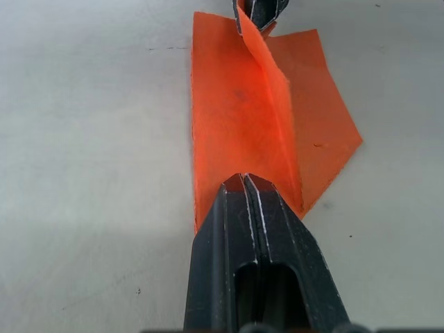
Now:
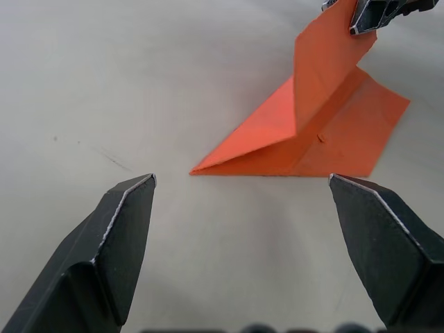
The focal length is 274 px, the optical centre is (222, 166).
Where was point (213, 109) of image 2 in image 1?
[96, 178]
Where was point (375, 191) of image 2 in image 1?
on the gripper
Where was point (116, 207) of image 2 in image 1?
on the gripper
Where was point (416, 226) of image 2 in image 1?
on the gripper
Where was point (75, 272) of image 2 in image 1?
on the gripper
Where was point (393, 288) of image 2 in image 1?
on the gripper
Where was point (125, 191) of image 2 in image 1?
on the gripper
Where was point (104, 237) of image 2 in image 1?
on the gripper
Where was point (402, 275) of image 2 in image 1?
on the gripper
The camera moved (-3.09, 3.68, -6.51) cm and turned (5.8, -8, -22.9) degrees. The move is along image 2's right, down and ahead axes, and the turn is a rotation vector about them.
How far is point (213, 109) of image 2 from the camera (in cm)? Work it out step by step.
In image 1: (96, 178)
Lens distortion: small
With the camera's turn undone = (96, 178) rotated by (-5.8, 8, 22.9) degrees = (138, 164)
Parallax in x = 138 - 213 = -75 px
Pixels from centre = 138 - 222 = -84 px
Depth = (focal length * move right - pixels from centre * move ahead) / parallax = (274 * (-3.09) - (-84) * (-6.51)) / (-75) = (-846.66 - 546.84) / (-75) = -1393.5 / (-75) = 18.6 cm
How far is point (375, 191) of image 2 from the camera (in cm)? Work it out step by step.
In image 1: it moves with the camera, so can't triangulate
Depth ~ 7.5 cm
